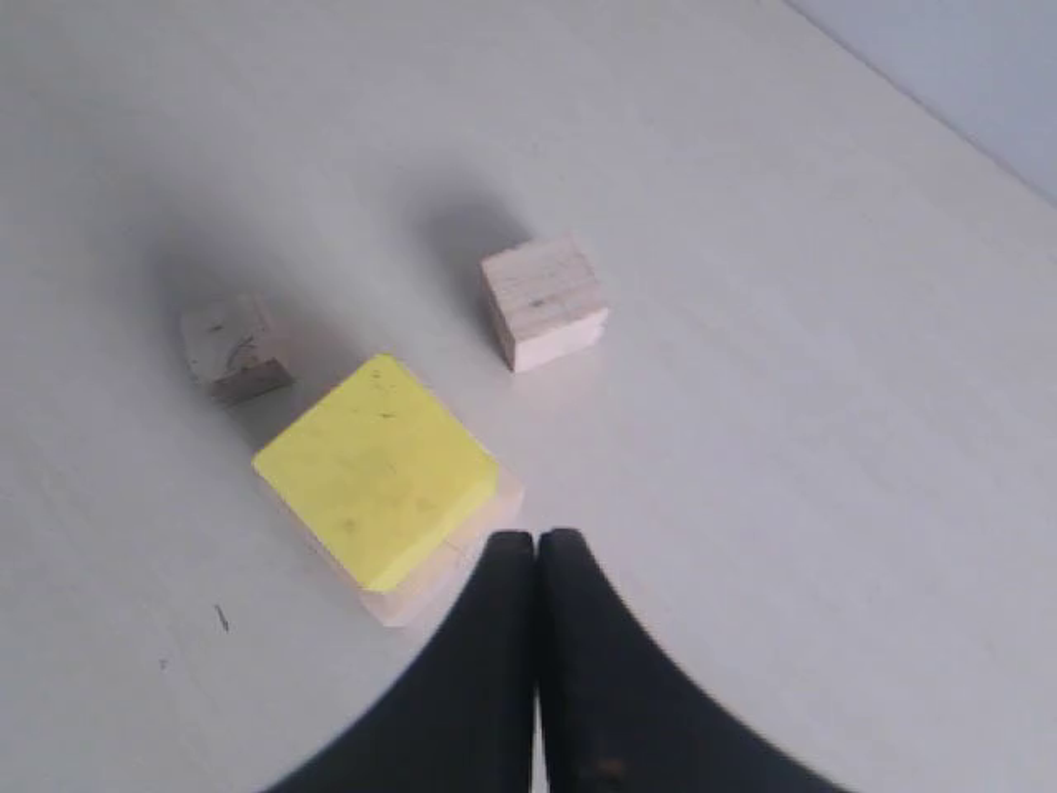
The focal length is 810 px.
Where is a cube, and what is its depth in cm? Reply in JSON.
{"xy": [549, 306], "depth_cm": 39.4}
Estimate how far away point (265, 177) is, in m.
0.47
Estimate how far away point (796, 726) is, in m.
0.38
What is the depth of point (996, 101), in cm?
45.9
